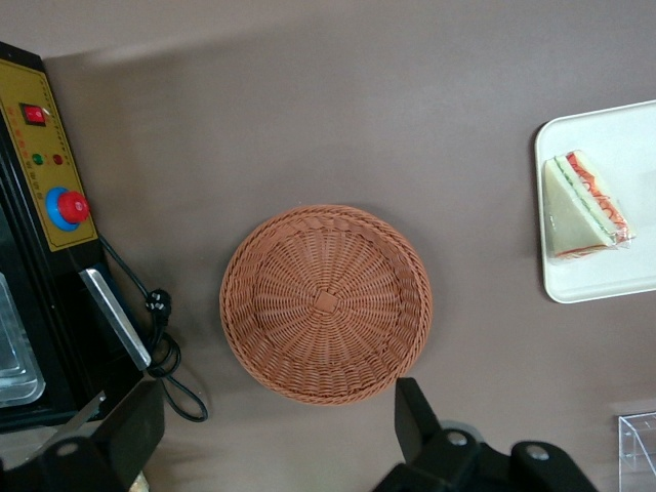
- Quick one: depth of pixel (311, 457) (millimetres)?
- about 665 millimetres
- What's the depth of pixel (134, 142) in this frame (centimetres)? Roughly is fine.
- about 56 centimetres
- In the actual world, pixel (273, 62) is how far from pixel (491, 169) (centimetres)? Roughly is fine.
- about 33 centimetres
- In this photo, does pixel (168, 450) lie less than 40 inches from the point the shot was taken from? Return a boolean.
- true
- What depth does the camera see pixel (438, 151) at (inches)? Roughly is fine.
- about 22 inches
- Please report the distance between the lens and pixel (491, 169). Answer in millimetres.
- about 554 millimetres
